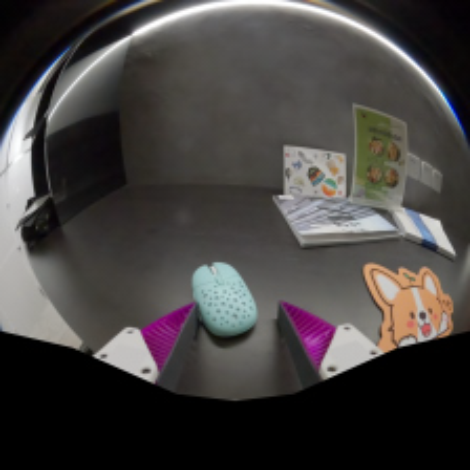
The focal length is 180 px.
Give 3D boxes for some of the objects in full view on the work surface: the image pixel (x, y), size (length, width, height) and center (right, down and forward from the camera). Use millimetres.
- mint green computer mouse: [227, 309]; [78, 50, 49]; [-13, 72, 180] mm

